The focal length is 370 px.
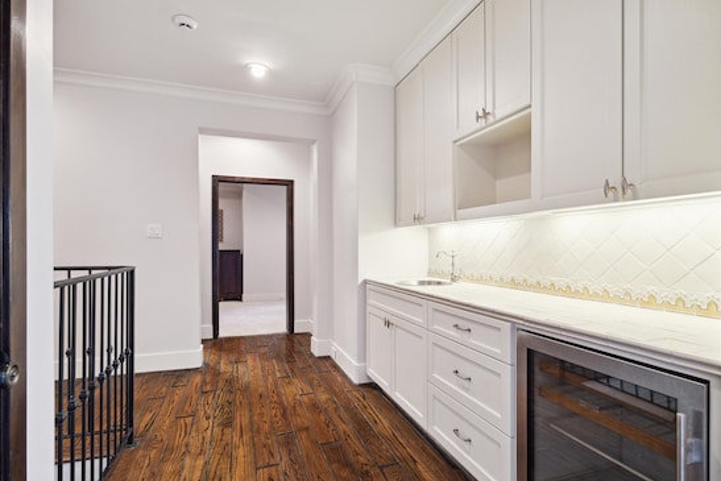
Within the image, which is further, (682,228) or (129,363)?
(129,363)

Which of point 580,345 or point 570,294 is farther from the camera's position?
point 570,294

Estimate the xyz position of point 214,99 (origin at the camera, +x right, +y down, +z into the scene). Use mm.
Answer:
(-1376, -1324, 3428)

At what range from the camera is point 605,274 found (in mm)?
1775

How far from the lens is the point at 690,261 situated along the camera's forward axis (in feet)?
4.78

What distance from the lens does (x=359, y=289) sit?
9.88 ft

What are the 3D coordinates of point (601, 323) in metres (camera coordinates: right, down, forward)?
(0.82, 0.28, 1.30)

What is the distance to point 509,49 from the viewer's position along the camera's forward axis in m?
1.86

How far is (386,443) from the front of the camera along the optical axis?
211cm

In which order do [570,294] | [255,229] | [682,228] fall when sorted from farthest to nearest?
1. [255,229]
2. [570,294]
3. [682,228]

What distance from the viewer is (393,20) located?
2411 mm

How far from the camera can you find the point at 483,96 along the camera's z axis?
2055 millimetres

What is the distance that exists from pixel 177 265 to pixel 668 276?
341 cm

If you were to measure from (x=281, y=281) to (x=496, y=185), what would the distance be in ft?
19.2

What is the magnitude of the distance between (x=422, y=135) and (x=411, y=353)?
1512 millimetres

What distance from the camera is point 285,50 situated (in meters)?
2.74

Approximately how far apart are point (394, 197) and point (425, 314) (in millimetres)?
1267

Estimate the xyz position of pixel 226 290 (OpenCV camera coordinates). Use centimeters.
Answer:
(-268, 100, 732)

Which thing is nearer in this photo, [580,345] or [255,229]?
[580,345]

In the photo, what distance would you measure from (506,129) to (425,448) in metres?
1.80

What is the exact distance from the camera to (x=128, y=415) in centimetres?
210

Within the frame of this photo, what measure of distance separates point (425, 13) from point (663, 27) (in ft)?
4.79

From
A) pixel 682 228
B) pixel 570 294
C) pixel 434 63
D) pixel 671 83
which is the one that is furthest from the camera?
pixel 434 63
